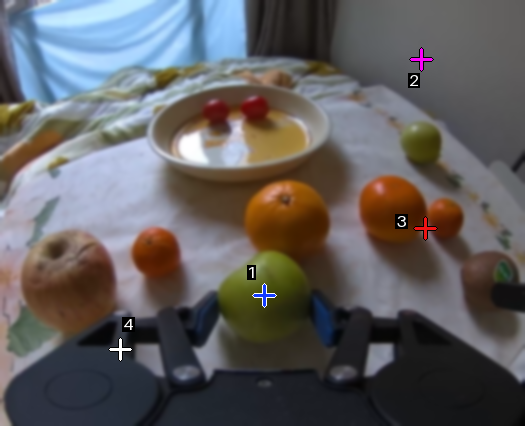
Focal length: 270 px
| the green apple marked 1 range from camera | 0.119 meters |
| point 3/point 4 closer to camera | point 4 |
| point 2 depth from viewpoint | 0.725 meters |
